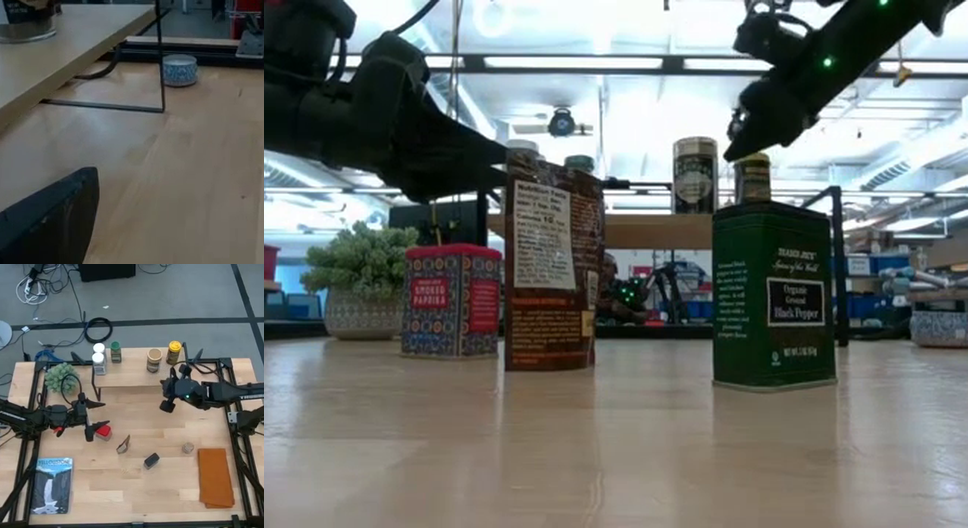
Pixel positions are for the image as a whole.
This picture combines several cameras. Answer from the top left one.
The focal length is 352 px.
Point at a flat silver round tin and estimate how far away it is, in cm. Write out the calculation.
Location: (180, 70)
Edge pixels: (163, 70), (196, 70)
Size in pixels = 196 - 163 = 33 px
Real size ≈ 5.4 cm
Distance from the camera = focal length × real size / size in pixels = 352 × 5.4 / 33 = 57.6 cm
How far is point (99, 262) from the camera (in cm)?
28.2
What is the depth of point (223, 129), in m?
0.457
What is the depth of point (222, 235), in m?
0.303
